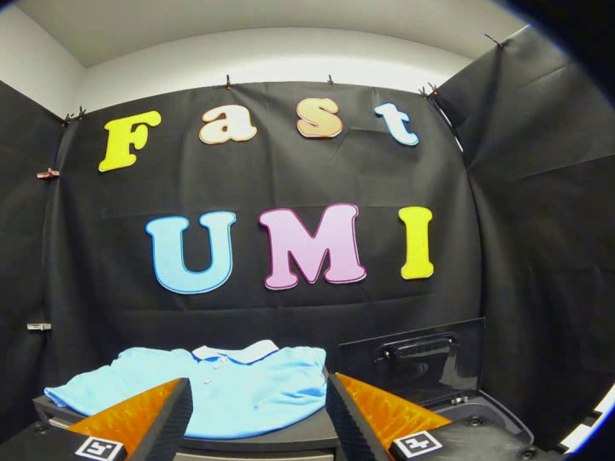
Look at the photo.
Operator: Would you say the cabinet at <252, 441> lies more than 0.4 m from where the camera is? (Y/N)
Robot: N
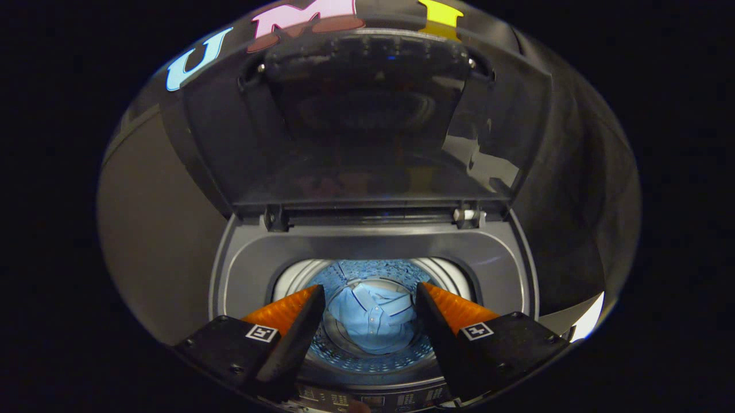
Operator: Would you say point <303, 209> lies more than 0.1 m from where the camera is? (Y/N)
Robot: Y
